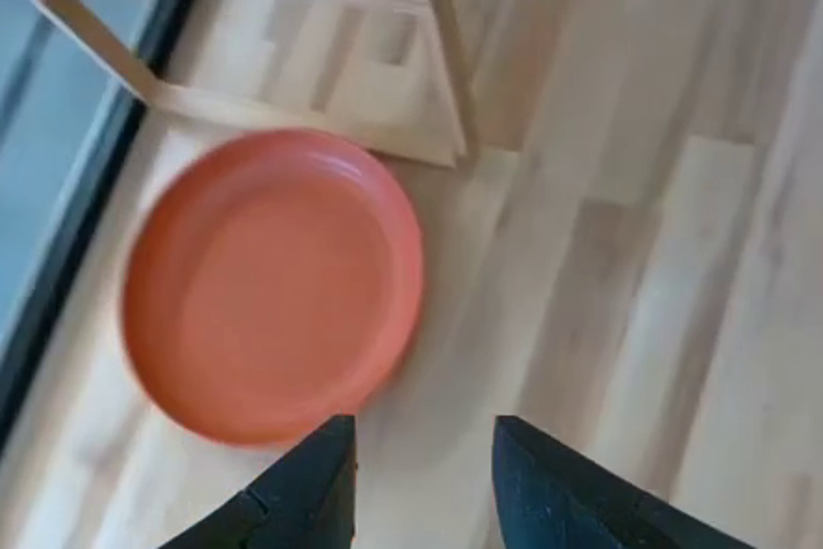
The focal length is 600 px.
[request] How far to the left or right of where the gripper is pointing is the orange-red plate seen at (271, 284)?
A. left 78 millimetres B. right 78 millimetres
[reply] A
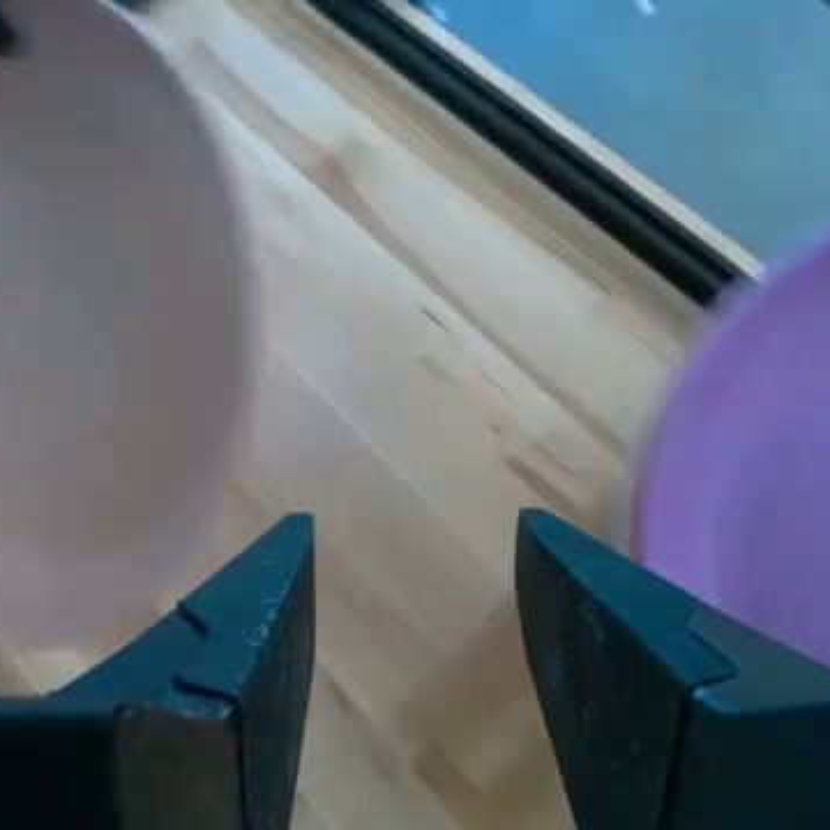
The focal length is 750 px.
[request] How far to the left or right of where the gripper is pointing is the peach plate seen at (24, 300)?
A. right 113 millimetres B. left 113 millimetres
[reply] B
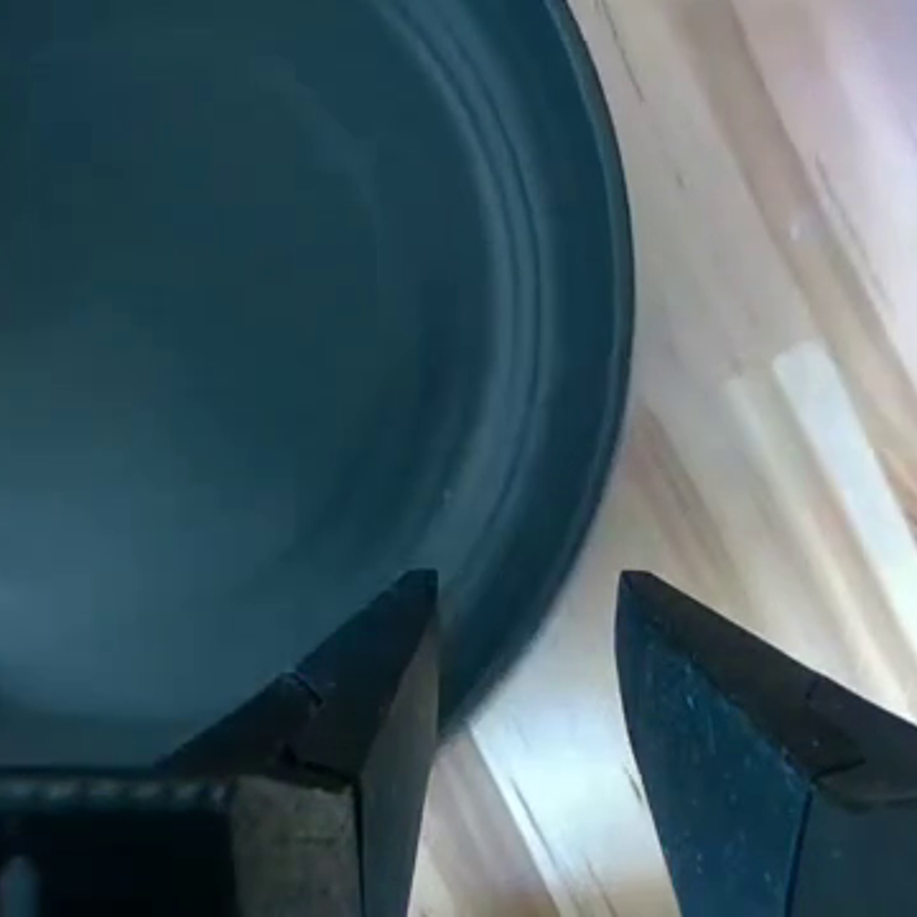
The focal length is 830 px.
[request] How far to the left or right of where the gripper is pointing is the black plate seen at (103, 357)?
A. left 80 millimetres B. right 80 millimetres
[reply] A
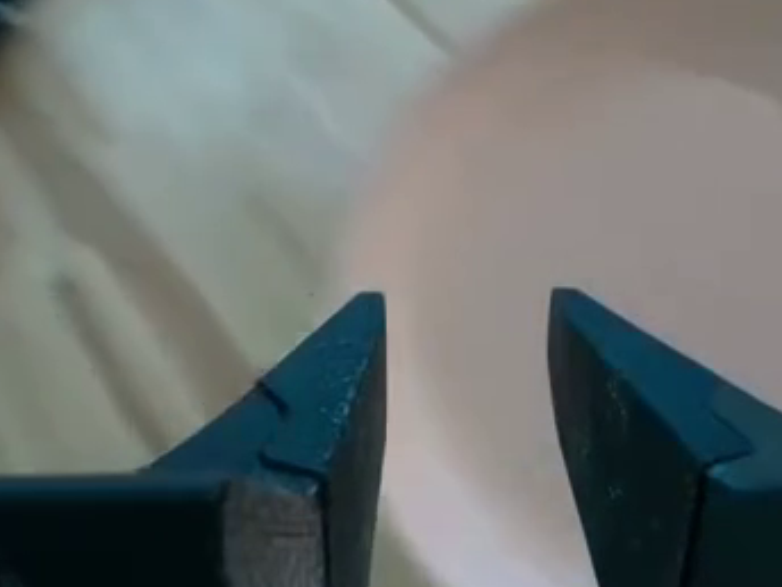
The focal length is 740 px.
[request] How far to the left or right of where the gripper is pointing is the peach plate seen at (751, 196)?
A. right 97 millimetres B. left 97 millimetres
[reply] A
